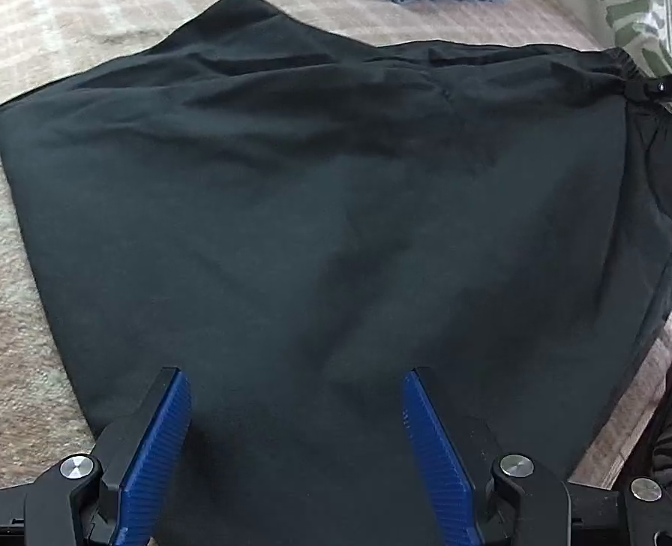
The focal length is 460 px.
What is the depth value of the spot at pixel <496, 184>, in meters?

approximately 0.244 meters

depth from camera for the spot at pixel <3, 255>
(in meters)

approximately 0.150 meters

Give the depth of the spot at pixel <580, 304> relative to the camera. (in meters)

approximately 0.213 meters

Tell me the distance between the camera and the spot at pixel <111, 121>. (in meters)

approximately 0.183 meters

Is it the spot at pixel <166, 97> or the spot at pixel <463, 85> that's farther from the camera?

the spot at pixel <463, 85>

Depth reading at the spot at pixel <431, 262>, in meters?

approximately 0.198 meters

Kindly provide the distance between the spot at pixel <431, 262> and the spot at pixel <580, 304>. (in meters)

approximately 0.088 meters

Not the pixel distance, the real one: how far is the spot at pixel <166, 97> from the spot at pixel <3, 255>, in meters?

approximately 0.104 meters

